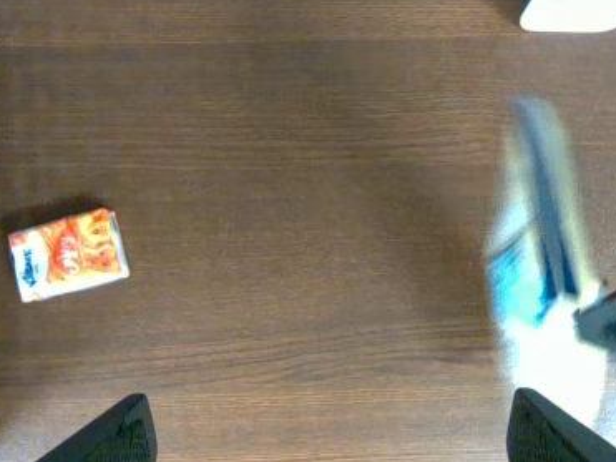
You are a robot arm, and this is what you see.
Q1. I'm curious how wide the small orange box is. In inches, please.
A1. 2.1 inches.

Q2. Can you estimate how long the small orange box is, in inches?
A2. 3.1 inches.

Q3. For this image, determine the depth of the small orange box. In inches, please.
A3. 15.5 inches.

